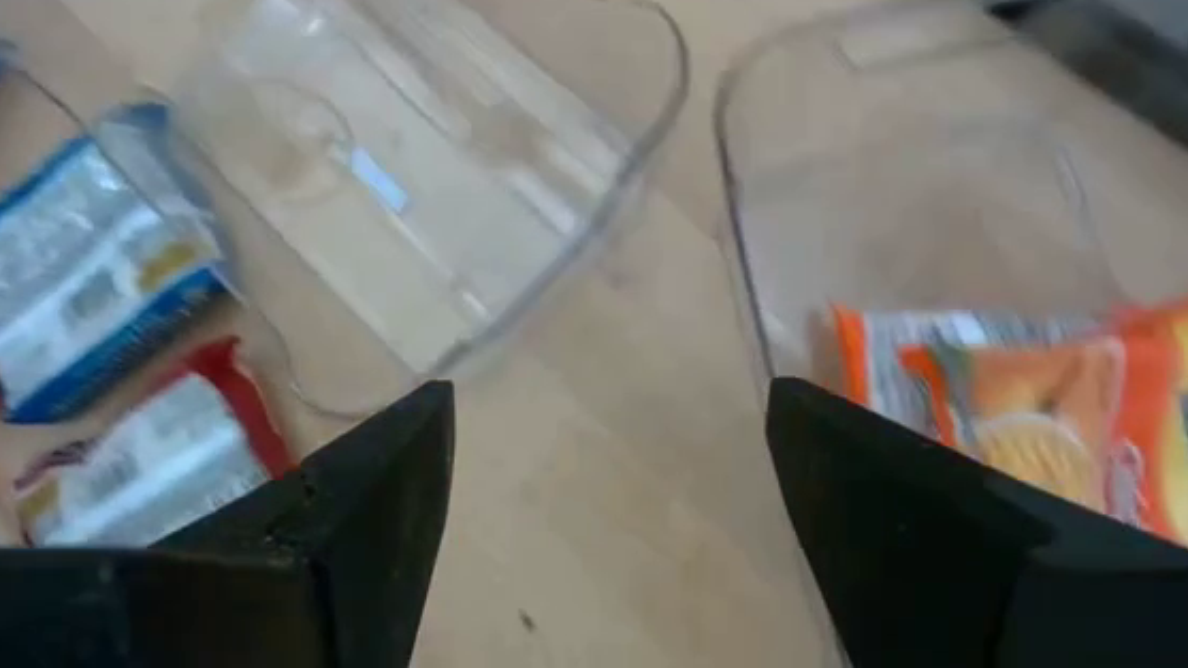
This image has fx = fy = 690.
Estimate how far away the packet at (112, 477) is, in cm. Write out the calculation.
Physical span: about 11.7 cm
Edges: (23, 524), (262, 400)
Apparent span = sqrt((262 - 23)^2 + (524 - 400)^2) = 269 px
Distance = focal length * physical span / apparent span = 690 * 11.7 / 269 = 30.0 cm
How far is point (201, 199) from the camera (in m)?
0.340
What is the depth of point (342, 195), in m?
0.336
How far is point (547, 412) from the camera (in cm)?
30.0
